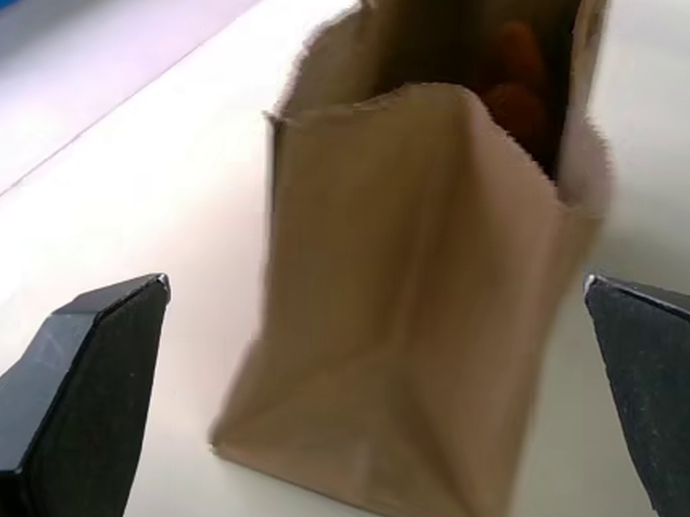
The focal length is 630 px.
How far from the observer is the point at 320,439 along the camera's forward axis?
21.2cm

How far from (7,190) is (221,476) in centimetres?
21.4

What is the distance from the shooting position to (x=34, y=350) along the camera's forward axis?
72 millimetres

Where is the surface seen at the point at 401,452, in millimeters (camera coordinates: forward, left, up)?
(205, -18, -63)

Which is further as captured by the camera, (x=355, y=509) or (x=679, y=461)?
(x=355, y=509)

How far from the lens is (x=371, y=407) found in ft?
0.679

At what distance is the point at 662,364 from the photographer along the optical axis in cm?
8.3

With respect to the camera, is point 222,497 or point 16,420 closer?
point 16,420

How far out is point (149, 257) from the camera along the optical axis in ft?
0.980

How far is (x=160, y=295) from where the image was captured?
98mm

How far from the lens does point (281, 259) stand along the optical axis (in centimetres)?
15.6

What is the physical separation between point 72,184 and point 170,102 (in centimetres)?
9.4

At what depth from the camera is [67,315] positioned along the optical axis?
0.254 ft

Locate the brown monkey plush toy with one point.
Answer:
(513, 80)

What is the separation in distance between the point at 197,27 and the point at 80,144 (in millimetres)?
165

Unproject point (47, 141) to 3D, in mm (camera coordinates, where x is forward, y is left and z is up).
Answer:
(367, 176, 70)
